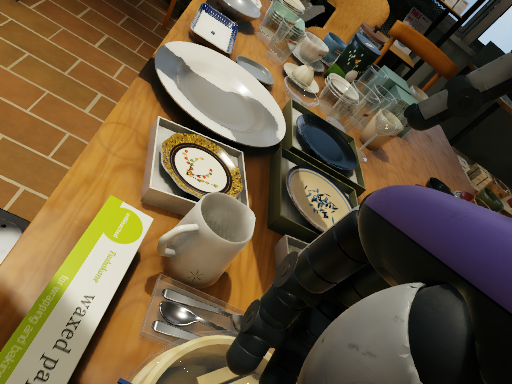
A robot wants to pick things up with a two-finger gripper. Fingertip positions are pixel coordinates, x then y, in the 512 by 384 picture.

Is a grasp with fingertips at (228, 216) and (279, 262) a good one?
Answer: No

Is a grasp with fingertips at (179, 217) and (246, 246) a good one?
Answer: Yes

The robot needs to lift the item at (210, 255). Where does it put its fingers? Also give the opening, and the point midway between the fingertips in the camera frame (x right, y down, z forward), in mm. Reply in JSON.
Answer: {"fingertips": [[181, 210], [241, 261]], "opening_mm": 90, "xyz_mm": [-51, 51, 461]}

